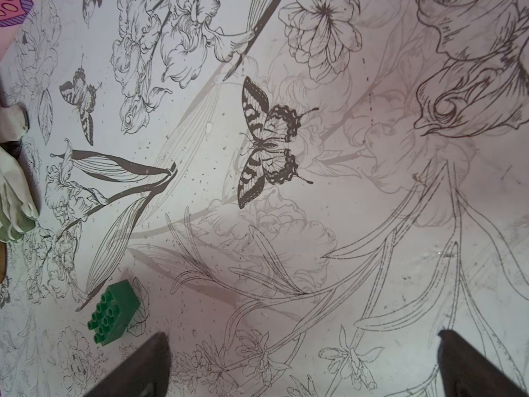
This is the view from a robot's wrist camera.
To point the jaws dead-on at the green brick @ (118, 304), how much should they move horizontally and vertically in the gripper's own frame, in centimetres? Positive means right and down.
[-18.9, 13.2]
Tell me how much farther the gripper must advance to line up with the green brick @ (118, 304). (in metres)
0.138
